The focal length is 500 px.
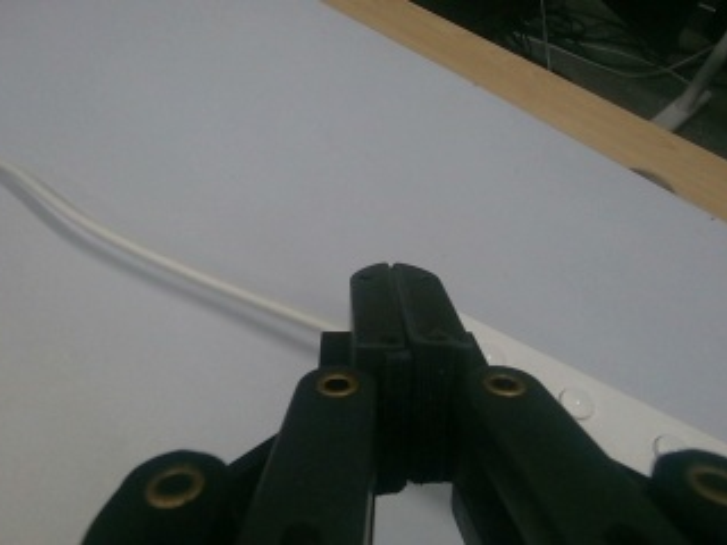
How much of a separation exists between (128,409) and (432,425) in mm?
204

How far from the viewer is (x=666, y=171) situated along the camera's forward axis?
0.395 metres

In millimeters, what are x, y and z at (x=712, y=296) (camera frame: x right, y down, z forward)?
(213, 15, 312)

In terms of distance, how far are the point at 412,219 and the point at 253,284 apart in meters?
0.112

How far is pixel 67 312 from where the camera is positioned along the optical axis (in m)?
0.261

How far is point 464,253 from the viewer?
0.313 m

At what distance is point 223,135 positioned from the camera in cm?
35.7

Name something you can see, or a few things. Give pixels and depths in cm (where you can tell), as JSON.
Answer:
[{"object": "cable", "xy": [87, 223]}, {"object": "strip", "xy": [587, 409], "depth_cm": 22.5}]

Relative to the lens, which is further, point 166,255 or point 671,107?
point 671,107

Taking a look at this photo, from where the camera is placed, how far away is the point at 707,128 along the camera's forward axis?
5.428 ft

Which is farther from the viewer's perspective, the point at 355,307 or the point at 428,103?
the point at 428,103

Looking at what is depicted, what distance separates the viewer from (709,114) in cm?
170.1

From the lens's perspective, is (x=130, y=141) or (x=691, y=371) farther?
(x=130, y=141)

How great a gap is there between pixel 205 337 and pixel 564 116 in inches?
13.49

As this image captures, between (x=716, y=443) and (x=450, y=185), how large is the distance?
0.207m

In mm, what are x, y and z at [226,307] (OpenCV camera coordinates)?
(-77, 20, 273)

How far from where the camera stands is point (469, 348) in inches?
3.09

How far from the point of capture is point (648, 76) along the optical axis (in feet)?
5.843
